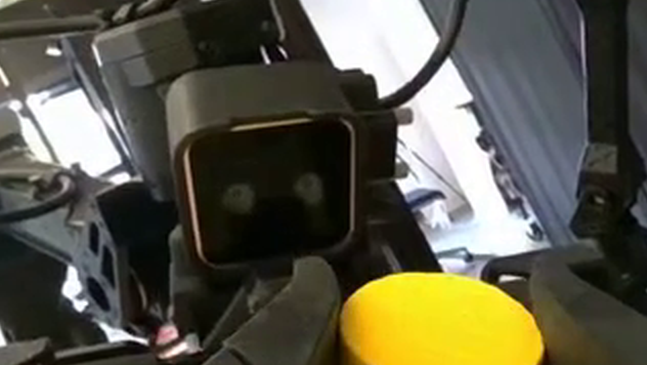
Q: Report the depth value at the spot at (56,115). Report lengths in feet. No need to be exact.
A: around 13 ft
Q: Given the spot at (398,3) and the spot at (641,105), return the one farther from the camera.
A: the spot at (398,3)
Q: Looking from the camera, how much further away is the spot at (551,117) than the spot at (201,242) (feet)? No need to be exact.
A: around 9 ft
Q: how far is it the spot at (175,64) to the spot at (398,3)
Report lengths in feet. No need to be exact.
A: around 11 ft
Q: Compute the norm of the vector from the spot at (615,154) to the spot at (551,117). Report lengths in feet. No need to be exact.
A: around 7 ft
Q: Tell me if the spot at (615,154) is nearer to the camera than 4 ft. (yes/no)
A: yes
Q: Compute the norm of the vector from the spot at (641,105) to the spot at (56,115). Report lengths in feet. No need to be exact.
A: around 10 ft
Q: Is the spot at (175,64) more than 0.3 ft from where the picture was taken? (yes/no)
A: yes
